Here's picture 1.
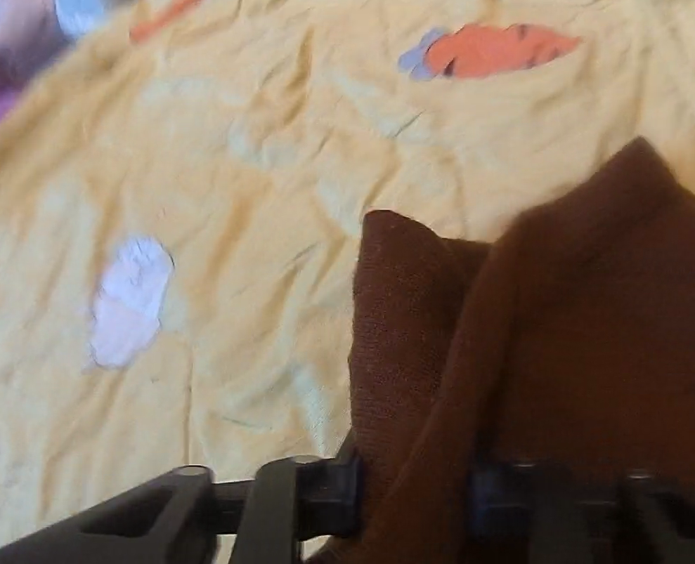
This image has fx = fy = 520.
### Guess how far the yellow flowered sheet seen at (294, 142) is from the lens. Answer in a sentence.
The picture puts the yellow flowered sheet seen at (294, 142) at a depth of 26.8cm.

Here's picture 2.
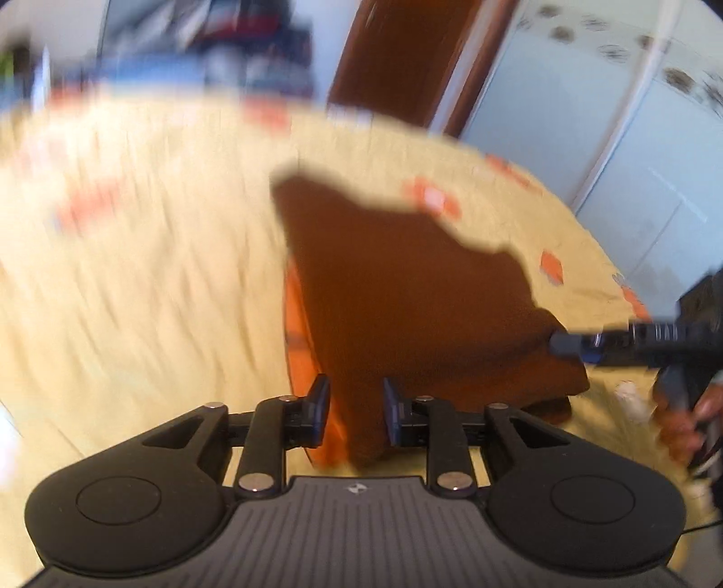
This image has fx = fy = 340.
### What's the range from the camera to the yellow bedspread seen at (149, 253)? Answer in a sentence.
Looking through the camera, the yellow bedspread seen at (149, 253) is about 23.4cm away.

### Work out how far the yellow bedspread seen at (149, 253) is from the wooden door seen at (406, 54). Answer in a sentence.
A straight line from the yellow bedspread seen at (149, 253) to the wooden door seen at (406, 54) would be 271.8cm long.

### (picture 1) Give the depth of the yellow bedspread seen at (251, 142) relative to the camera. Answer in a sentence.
The range from the camera to the yellow bedspread seen at (251, 142) is 28.0cm.

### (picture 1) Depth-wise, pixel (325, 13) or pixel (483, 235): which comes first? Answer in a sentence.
Between pixel (325, 13) and pixel (483, 235), the one closer to the camera is pixel (483, 235).

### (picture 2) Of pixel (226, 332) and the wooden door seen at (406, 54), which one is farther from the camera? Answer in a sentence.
Comparing the wooden door seen at (406, 54) with pixel (226, 332), the object at greater depth is the wooden door seen at (406, 54).

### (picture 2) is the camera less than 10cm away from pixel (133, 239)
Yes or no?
no

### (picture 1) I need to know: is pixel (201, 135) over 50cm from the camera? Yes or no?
no

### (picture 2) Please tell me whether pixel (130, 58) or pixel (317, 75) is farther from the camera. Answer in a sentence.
From the camera's viewpoint, the farther of pixel (130, 58) and pixel (317, 75) is pixel (317, 75).

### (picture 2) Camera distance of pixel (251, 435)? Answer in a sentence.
Along the camera's viewing axis, pixel (251, 435) is 7.8cm out.

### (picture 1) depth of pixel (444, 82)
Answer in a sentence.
Relative to the camera, pixel (444, 82) sits at a depth of 25.4cm.

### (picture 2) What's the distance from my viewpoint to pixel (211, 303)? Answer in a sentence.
Looking through the camera, pixel (211, 303) is about 22.6cm away.

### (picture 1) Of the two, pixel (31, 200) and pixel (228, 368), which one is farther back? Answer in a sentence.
Of the two, pixel (31, 200) and pixel (228, 368), the farther is pixel (31, 200).

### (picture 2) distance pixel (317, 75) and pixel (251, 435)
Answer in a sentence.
The distance separating pixel (317, 75) and pixel (251, 435) is roughly 264.0cm.

